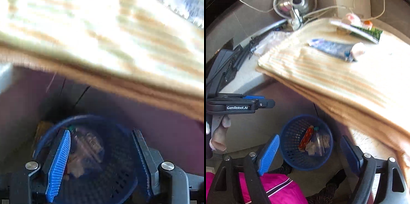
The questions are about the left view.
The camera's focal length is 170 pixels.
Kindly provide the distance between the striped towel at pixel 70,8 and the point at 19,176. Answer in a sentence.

Between the striped towel at pixel 70,8 and the point at 19,176, the distance is 4.8 inches.

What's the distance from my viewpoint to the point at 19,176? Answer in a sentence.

Seen from the camera, the point at 19,176 lies at a depth of 2.7 inches.

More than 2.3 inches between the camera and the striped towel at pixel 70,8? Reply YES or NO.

YES

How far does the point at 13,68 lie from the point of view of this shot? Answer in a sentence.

From where the picture was taken, the point at 13,68 is about 4.3 inches away.

